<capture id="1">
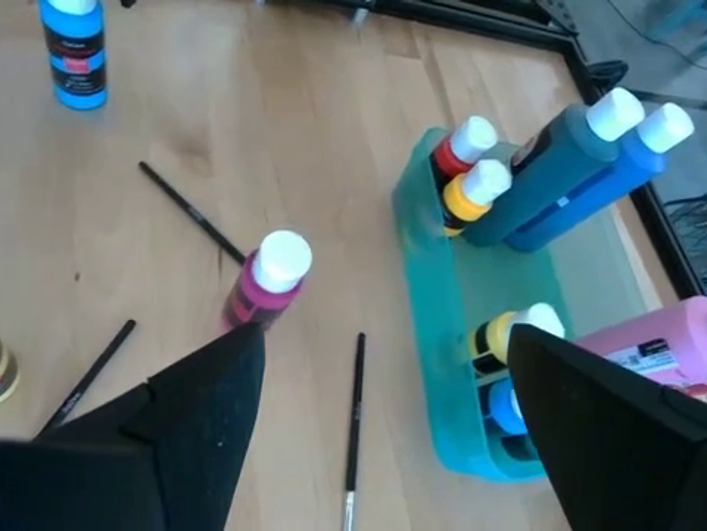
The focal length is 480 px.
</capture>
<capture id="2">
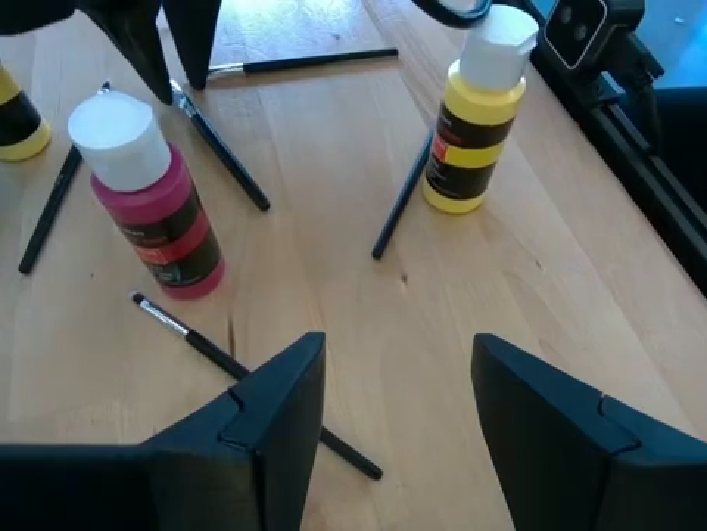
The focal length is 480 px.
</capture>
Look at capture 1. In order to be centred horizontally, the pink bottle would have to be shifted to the left.
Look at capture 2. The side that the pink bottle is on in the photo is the left.
